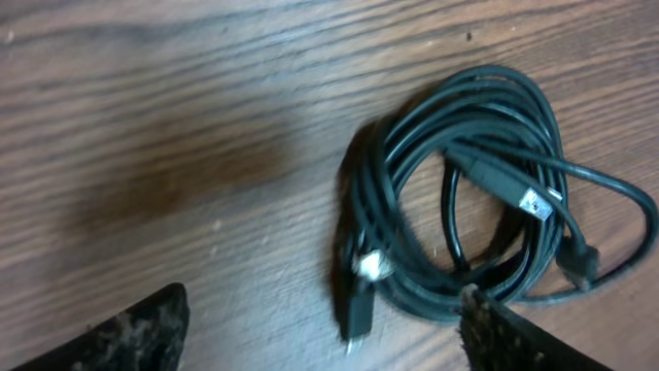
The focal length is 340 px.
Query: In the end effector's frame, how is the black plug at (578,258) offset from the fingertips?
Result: right: 4.4 inches, down: 0.9 inches, forward: 2.0 inches
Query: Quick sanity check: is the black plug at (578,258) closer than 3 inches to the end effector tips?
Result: nope
